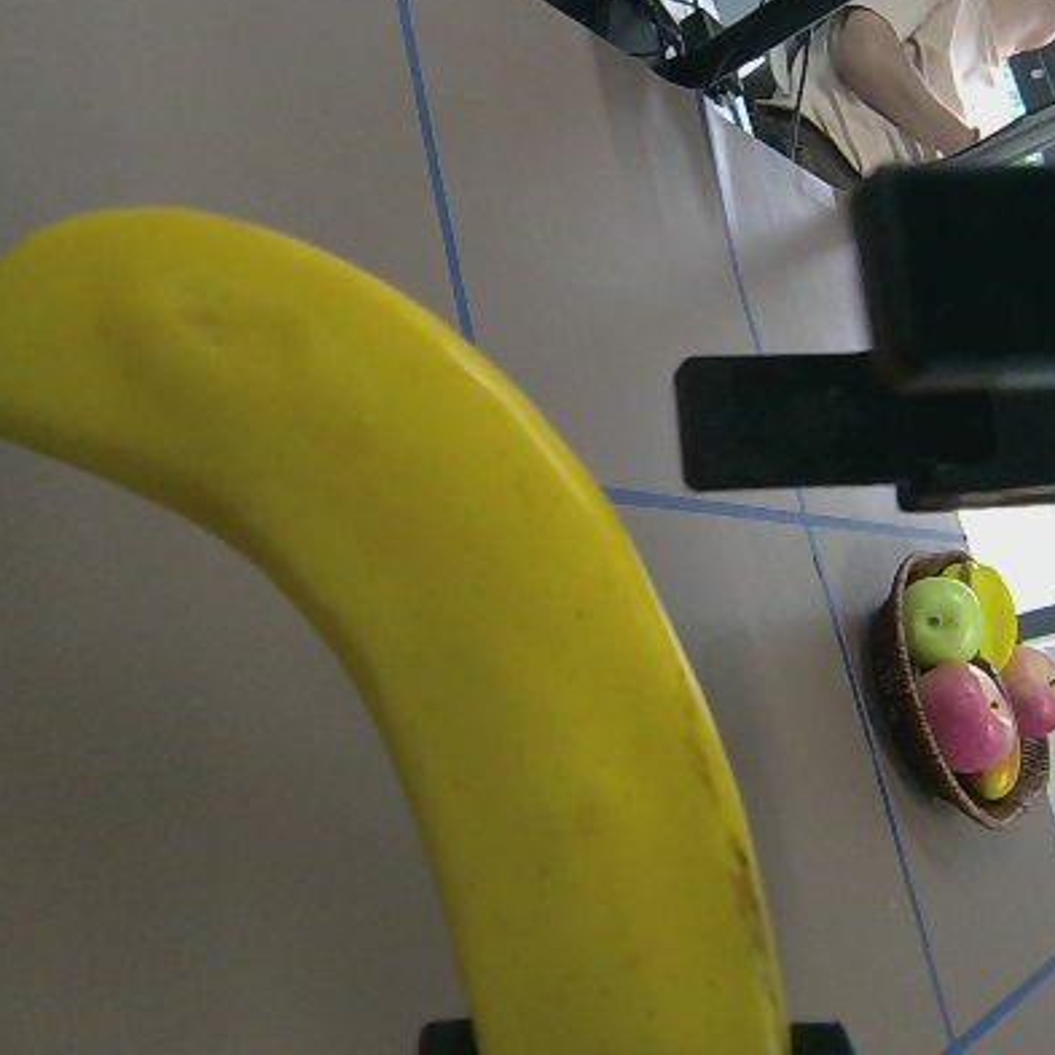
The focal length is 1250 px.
Query: On which side should I place a label so it stays clear of the green apple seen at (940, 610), right or left?
Result: left
Query: Does `assert z(the yellow fruit seen at (194, 358)) <= z(the green apple)` pass, with z the distance along the camera's optical axis?
Result: yes
Query: If you reflected this image in a mirror held along its side edge, would the reflection show the green apple to the right or left of the yellow fruit seen at (194, 358)?
Result: left
Query: If the photo is rotated 90 degrees clockwise, which ends up farther left: the yellow fruit seen at (194, 358) or the green apple?
Result: the green apple
